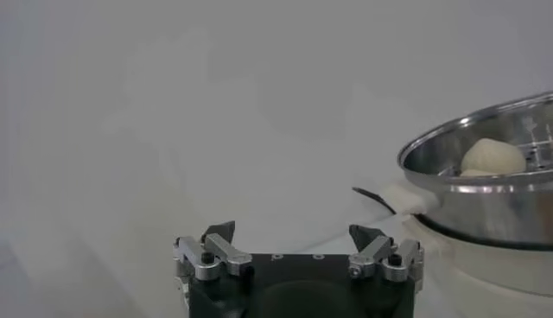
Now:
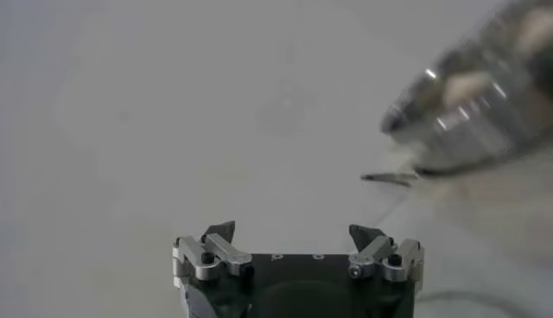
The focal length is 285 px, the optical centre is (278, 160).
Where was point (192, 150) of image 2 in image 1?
[200, 100]
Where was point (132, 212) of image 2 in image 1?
[120, 138]
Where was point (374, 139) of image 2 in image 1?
[378, 156]
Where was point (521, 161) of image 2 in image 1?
[523, 254]
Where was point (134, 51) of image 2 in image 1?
out of view
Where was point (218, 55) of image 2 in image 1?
[262, 12]
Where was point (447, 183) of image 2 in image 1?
[440, 239]
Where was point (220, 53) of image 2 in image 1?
[265, 11]
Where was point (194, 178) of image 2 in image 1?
[193, 128]
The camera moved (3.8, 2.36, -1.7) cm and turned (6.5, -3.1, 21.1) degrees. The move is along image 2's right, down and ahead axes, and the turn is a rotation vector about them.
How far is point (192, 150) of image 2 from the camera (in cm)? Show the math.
Same point in image 1: (200, 100)
Lens distortion: small
Without the rotation = (200, 100) rotated by (-6.5, 3.1, -21.1) degrees = (207, 161)
Shift in x = 207 - 192 = 15 px
Pixels from centre = 207 - 278 = -71 px
Depth = (focal length * move right - pixels from centre * move ahead) / shift = (285 * 3.8 - (-71) * (-1.7)) / 15 = (1083 - 120.7) / 15 = 962.3 / 15 = 64.2 cm
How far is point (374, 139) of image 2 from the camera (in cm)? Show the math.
Same point in image 1: (378, 156)
Lens distortion: small
Without the rotation = (378, 156) rotated by (-6.5, 3.1, -21.1) degrees = (393, 149)
Shift in x = 393 - 374 = 19 px
Pixels from centre = 393 - 278 = 115 px
Depth = (focal length * move right - pixels from centre * move ahead) / shift = (285 * 3.8 - 115 * (-1.7)) / 19 = (1083 - (-195.5)) / 19 = 1278.5 / 19 = 67.3 cm
